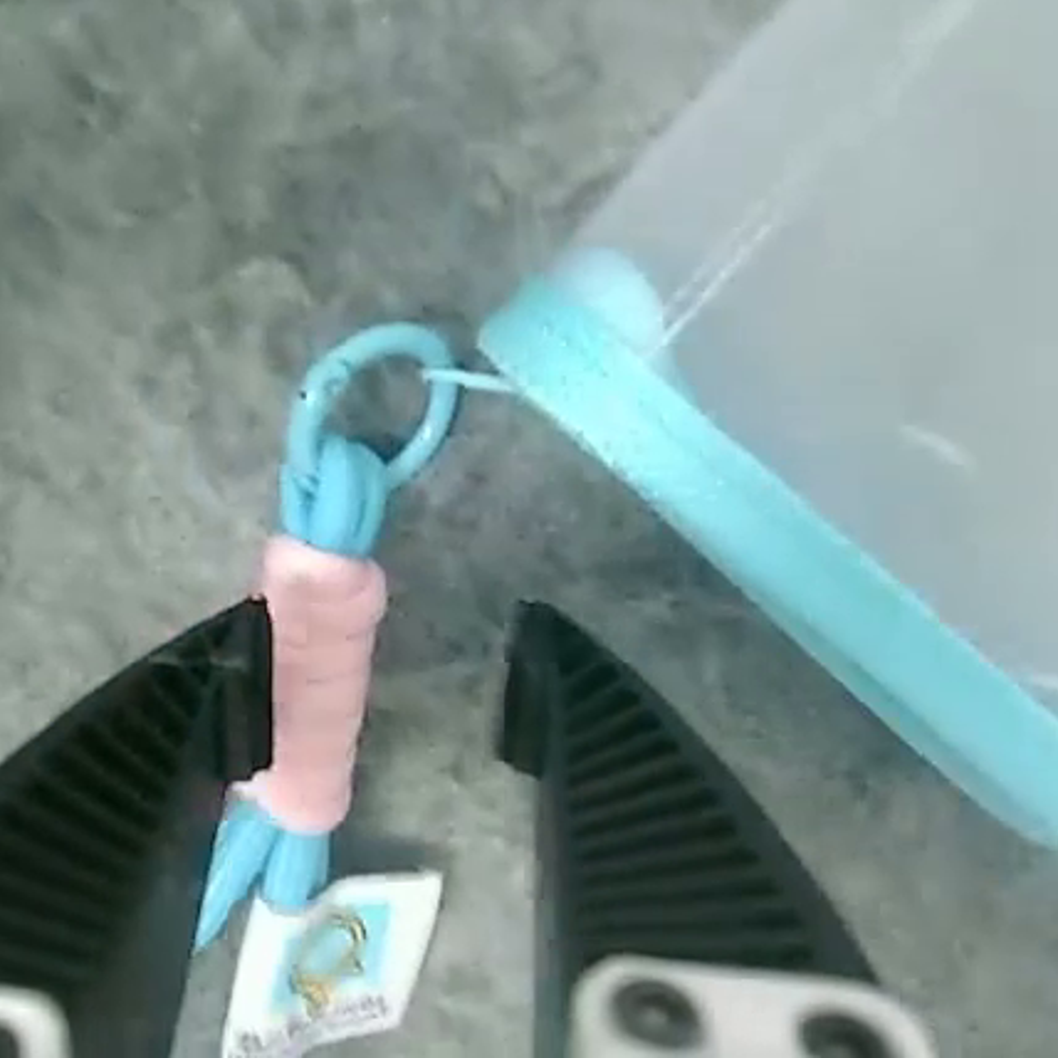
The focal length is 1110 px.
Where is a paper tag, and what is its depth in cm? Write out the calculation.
Position in the image: (327, 972)
Edge pixels: (238, 965), (421, 965)
Apparent span = 421 - 238 = 183 px
Physical span: about 2.6 cm
Distance from the camera = focal length * physical span / apparent span = 1110 * 2.6 / 183 = 15.8 cm
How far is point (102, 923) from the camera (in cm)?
8.6
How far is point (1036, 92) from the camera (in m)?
0.13
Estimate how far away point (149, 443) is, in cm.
14.0
